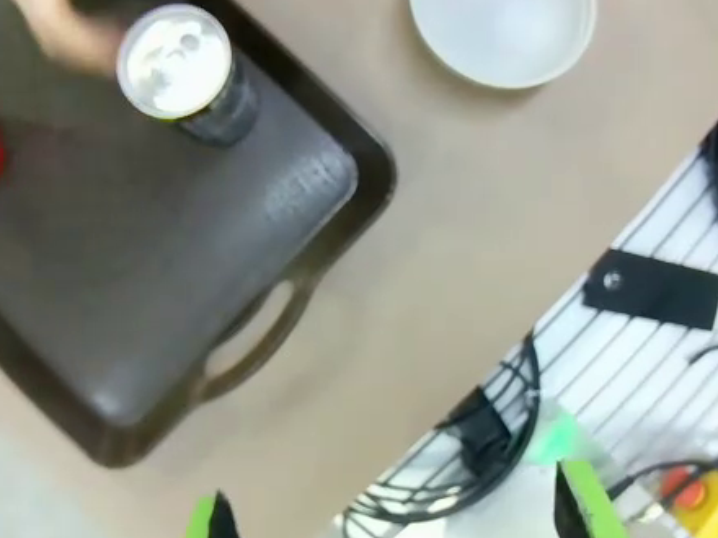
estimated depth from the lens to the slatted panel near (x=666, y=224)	52.9 cm
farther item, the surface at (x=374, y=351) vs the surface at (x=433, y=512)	The surface at (x=433, y=512)
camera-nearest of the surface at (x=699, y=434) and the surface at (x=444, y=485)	The surface at (x=444, y=485)
